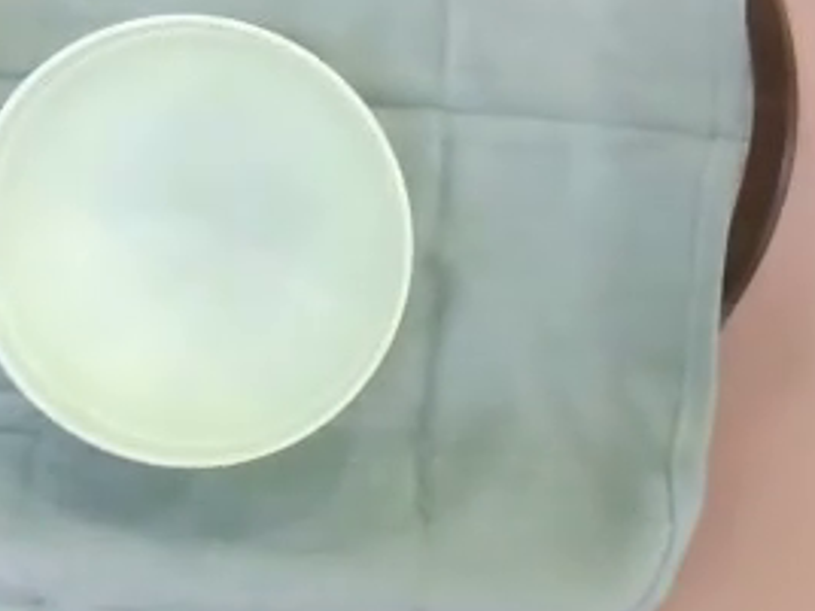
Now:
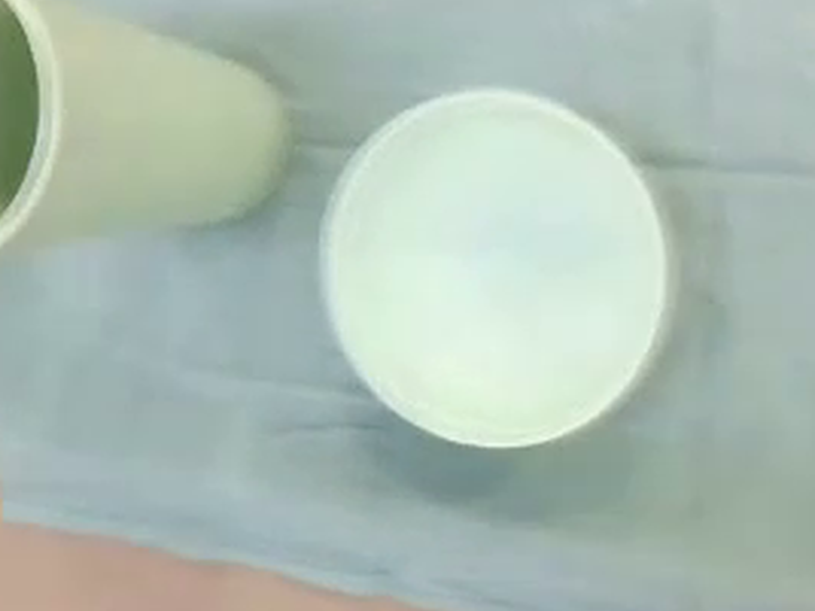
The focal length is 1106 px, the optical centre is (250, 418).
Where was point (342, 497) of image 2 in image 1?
out of view
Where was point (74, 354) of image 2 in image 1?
out of view
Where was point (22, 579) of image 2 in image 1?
out of view
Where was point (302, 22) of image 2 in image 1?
out of view
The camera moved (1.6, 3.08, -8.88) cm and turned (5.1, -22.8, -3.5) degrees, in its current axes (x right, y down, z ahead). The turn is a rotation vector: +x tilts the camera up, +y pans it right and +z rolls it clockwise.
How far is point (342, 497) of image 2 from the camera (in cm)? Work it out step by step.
Same point in image 1: out of view, so can't triangulate
Estimated depth ≈ 42.7 cm
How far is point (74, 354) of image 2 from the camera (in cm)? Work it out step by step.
Same point in image 1: out of view, so can't triangulate
Estimated depth ≈ 48.7 cm
